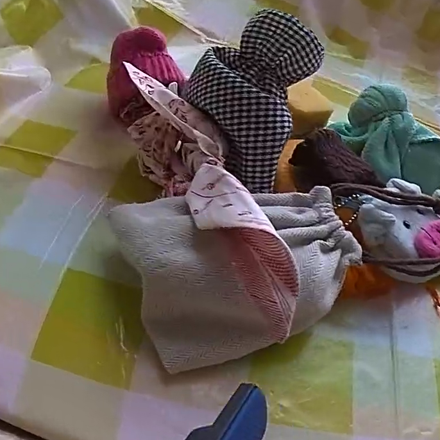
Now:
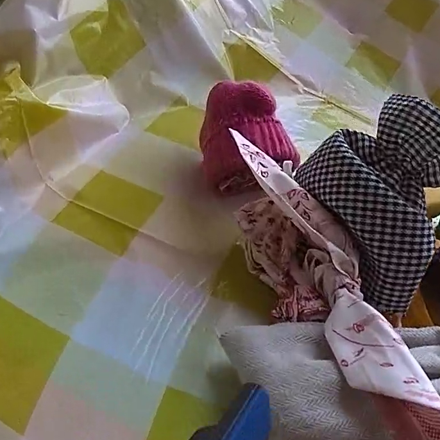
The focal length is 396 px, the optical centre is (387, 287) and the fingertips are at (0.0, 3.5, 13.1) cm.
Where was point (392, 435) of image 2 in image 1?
[234, 267]
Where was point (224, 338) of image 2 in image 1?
[109, 218]
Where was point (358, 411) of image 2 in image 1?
[207, 250]
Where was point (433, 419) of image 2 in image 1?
[263, 242]
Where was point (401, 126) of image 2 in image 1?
[257, 33]
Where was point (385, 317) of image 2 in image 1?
[239, 179]
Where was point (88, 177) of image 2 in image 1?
[16, 126]
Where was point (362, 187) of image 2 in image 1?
[224, 84]
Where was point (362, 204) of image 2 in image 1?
[225, 98]
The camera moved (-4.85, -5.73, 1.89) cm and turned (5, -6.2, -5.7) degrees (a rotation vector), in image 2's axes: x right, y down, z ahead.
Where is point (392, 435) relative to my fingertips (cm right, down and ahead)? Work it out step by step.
Match in image 1: (234, 267)
Lens distortion: small
Without the rotation = (234, 267) rotated by (-5, 6.2, 5.7) degrees = (283, 289)
Shift in y = 289 - 435 = -146 px
Pixels from centre = 289 - 287 = 2 px
Depth = (focal length * move down - pixels from centre * move ahead) / shift = (396 * (-5.73) - 2 * 1.89) / (-146) = (-2269.08 - 3.78) / (-146) = -2272.86 / (-146) = 15.6 cm
Right of the camera ~ 0.2 cm
Down from the camera ~ 6.1 cm
Offset = (right, down, depth) - fingertips = (0.2, 6.1, 15.6) - (0.0, 3.5, 13.1) = (0.2, 2.6, 2.5) cm
Between the fingers? no
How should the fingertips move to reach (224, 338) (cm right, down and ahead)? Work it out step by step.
Match in image 1: (109, 218)
Lens distortion: too large to triangulate
Estimated depth ~ 16.2 cm
Right of the camera ~ -7.2 cm
Down from the camera ~ 2.3 cm
Offset = (right, down, depth) - fingertips = (-7.2, 2.3, 16.2) - (0.0, 3.5, 13.1) = (-7.2, -1.2, 3.1) cm
Between the fingers? no
